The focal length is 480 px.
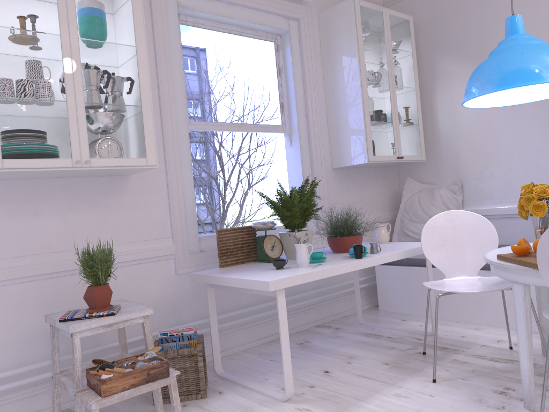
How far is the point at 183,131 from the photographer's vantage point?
3191mm

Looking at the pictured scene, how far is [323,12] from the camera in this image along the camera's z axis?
3990 mm

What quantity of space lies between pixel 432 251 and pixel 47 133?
2171 millimetres

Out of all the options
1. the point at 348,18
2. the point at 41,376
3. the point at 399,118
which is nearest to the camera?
the point at 41,376

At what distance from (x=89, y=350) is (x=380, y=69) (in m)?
3.00

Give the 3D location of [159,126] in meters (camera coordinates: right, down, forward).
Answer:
(-0.74, -0.51, 3.04)

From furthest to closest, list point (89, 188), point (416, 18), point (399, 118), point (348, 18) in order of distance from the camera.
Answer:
1. point (416, 18)
2. point (399, 118)
3. point (348, 18)
4. point (89, 188)

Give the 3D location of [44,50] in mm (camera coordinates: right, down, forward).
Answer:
(-1087, -735, 2244)

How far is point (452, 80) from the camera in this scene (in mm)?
4158

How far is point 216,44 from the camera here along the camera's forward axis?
3.54 meters

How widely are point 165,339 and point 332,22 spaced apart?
281 centimetres

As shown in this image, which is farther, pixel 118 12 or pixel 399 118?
pixel 399 118

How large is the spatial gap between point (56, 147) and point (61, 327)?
837 millimetres

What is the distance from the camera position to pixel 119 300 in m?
2.60

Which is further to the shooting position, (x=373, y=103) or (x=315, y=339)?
(x=373, y=103)

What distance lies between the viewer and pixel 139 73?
2547mm

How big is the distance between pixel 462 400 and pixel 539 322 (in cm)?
60

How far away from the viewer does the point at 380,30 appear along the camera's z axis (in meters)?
3.95

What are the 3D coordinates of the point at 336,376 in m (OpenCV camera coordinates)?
(0.34, 0.94, 2.62)

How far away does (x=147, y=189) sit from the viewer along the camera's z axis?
9.71 feet

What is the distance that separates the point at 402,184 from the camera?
4.63 meters

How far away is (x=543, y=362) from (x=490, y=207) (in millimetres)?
1692
